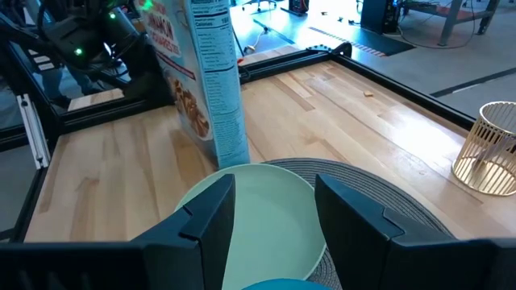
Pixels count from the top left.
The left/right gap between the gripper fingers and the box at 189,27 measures 0.08 m to the left.
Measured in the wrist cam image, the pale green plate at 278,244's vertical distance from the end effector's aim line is 0.17 m down.
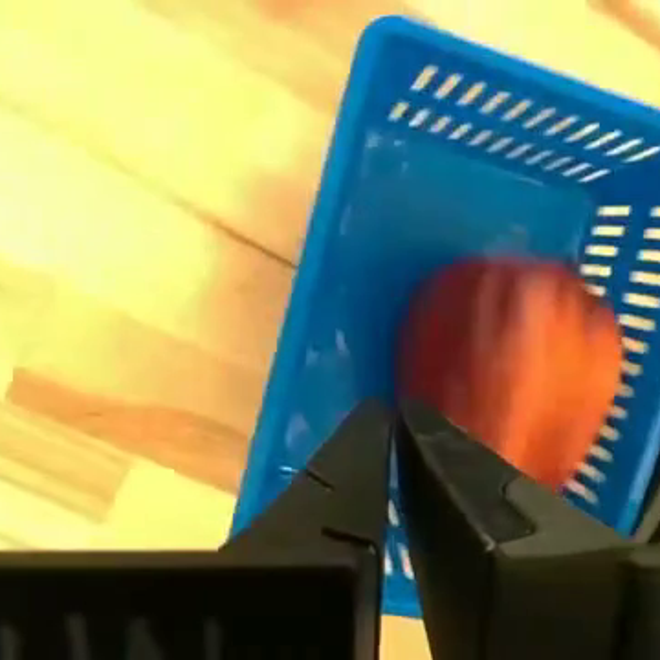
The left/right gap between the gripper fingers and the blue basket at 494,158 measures 0.04 m to the right.
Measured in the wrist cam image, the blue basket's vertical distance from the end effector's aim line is 0.04 m up.
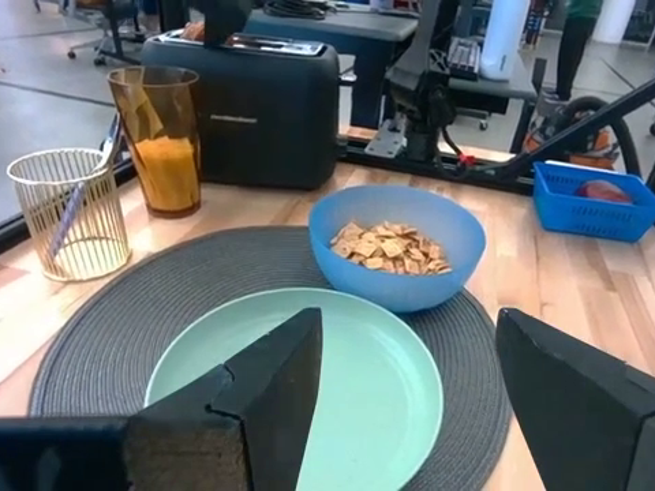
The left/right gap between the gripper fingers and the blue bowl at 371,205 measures 0.01 m to the left.
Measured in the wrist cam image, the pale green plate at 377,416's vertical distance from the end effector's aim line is 0.16 m down.
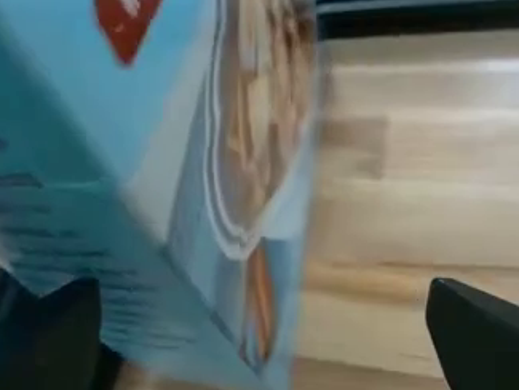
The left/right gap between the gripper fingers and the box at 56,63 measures 0.03 m to the left.
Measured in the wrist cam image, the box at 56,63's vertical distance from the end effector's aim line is 0.05 m up.
